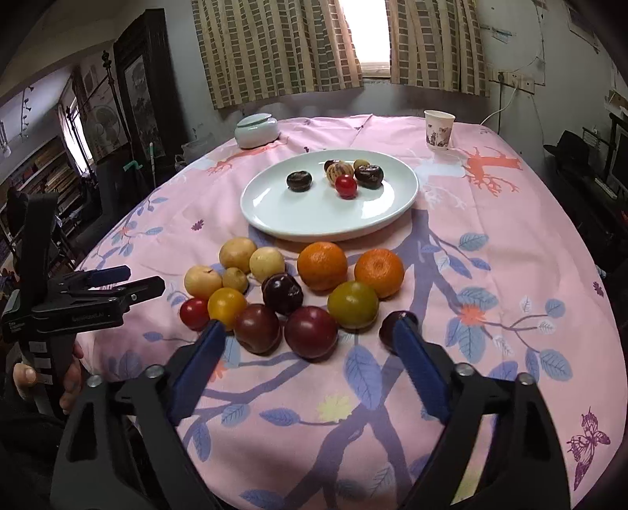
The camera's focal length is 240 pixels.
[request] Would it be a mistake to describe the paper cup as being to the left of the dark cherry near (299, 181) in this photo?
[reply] yes
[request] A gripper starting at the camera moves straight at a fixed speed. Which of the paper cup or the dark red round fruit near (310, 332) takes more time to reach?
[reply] the paper cup
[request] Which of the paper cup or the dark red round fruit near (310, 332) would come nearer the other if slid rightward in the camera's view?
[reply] the dark red round fruit
